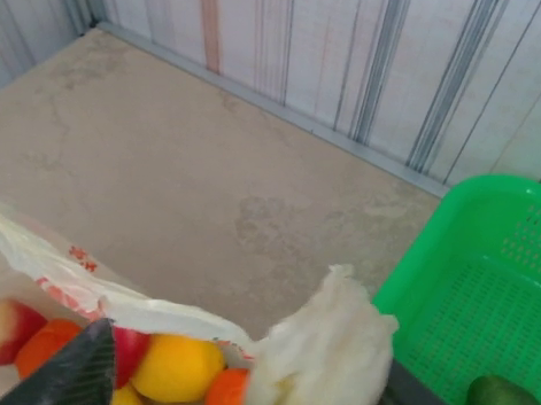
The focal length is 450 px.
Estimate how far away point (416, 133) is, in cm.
56.0
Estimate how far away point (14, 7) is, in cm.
75.3
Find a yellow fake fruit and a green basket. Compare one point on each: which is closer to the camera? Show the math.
Yellow fake fruit: at (178, 368), depth: about 38.9 cm
Green basket: at (487, 294), depth: about 46.2 cm
Depths: 38.9 < 46.2
Closer to the camera: yellow fake fruit
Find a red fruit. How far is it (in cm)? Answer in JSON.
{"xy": [5, 325], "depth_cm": 41.4}
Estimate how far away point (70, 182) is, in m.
0.597
